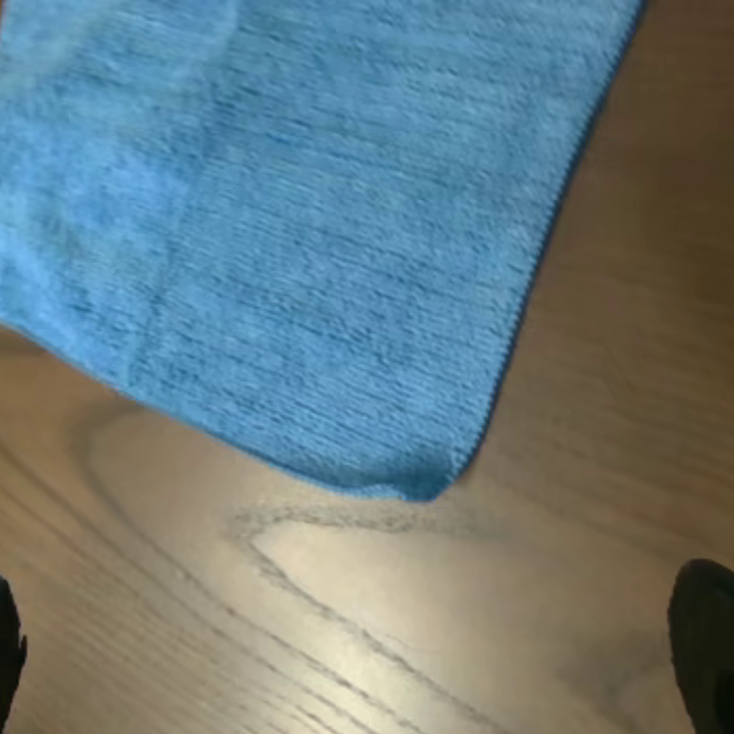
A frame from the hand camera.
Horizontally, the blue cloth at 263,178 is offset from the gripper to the left.
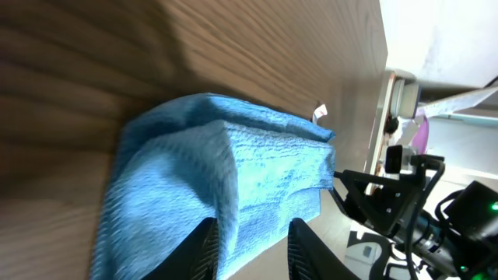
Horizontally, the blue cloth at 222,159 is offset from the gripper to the left.
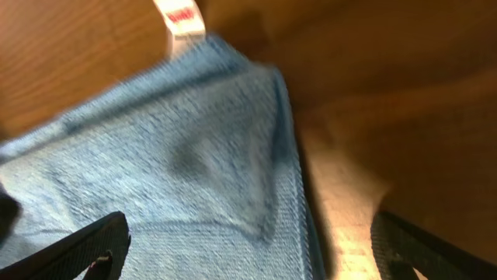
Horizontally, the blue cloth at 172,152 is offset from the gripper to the left.
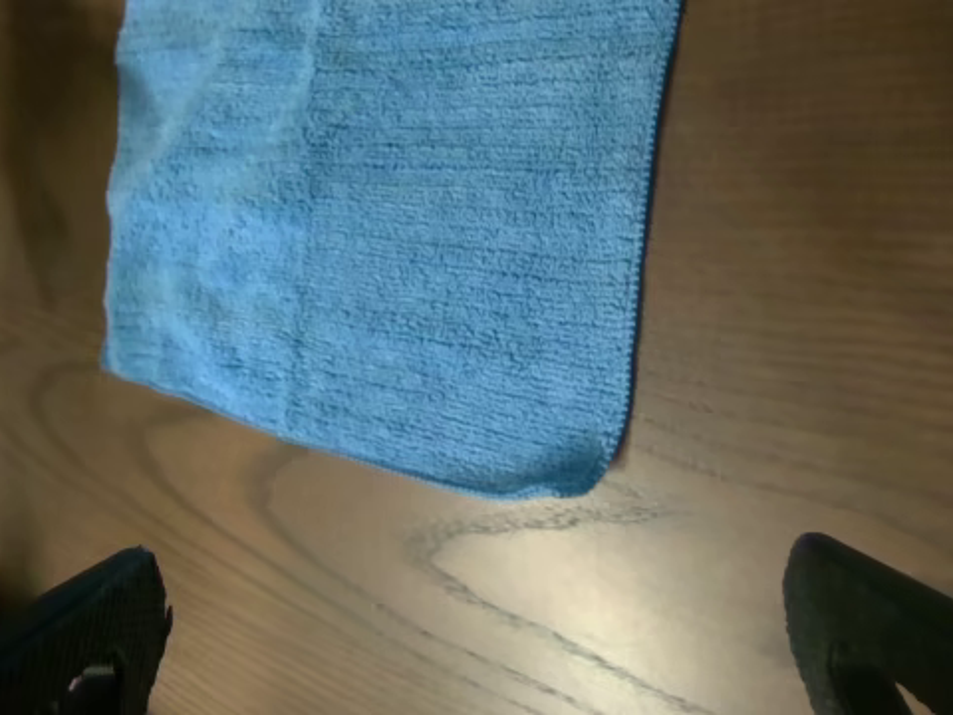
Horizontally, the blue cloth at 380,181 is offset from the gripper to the left.
